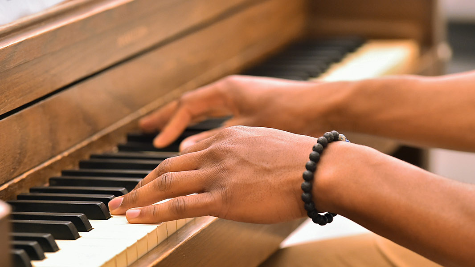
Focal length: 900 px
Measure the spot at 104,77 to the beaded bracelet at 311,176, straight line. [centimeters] about 30.8 centimeters
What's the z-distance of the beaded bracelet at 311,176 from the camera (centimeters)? about 70.7 centimeters
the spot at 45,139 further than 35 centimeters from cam yes
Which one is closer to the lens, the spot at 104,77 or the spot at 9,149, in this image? the spot at 9,149
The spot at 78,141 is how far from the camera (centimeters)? about 90.4 centimeters
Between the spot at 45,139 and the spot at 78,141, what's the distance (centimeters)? about 5.5 centimeters
